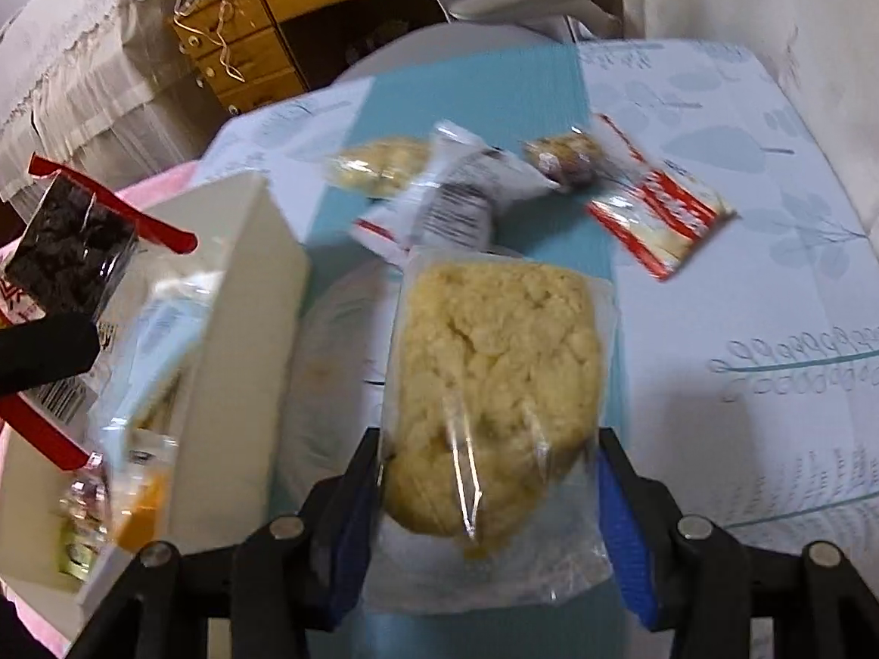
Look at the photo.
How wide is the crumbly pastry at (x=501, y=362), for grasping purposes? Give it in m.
0.051

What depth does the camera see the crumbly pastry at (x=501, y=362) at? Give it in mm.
120

